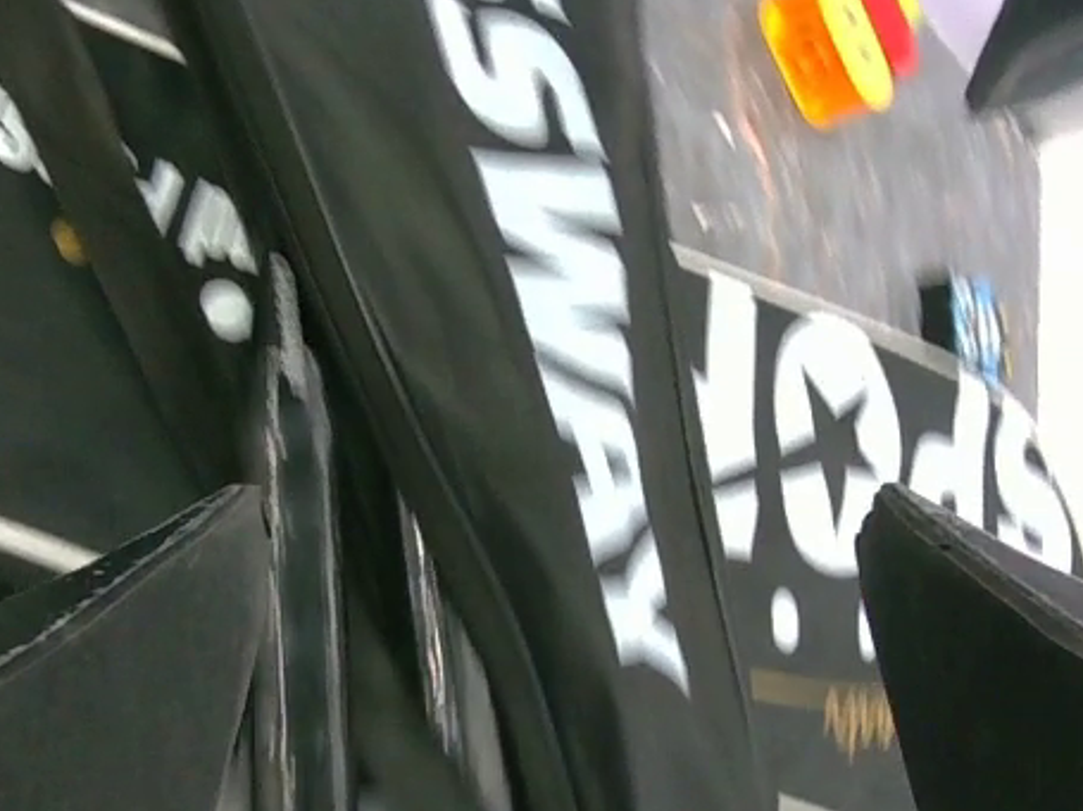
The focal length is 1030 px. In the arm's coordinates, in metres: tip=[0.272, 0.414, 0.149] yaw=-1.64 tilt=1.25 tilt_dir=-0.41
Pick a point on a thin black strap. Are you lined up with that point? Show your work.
Thin black strap: at (46, 72)
Where the gripper would land if it went straight down: (177, 539)
Gap right in the image: about -0.039 m
Gap up in the image: about 0.101 m
Image right, in the arm's axes = (cos(yaw), sin(yaw)) = (cos(-1.64), sin(-1.64)) = (-0.069, -0.998)
Image up, in the arm's axes = (-sin(yaw), cos(yaw)) = (0.998, -0.069)
Move = gap right * image right + gap up * image up = -0.039 * (-0.069, -0.998) + 0.101 * (0.998, -0.069) = (0.103, 0.032) m
Target = tip + move = (0.272, 0.414) + (0.103, 0.032) = (0.375, 0.446) m
Distance to move = sqrt(0.103^2 + 0.032^2) = 0.108 m
Lined up (within 0.02 m)? 0.108 >= 0.02, so no
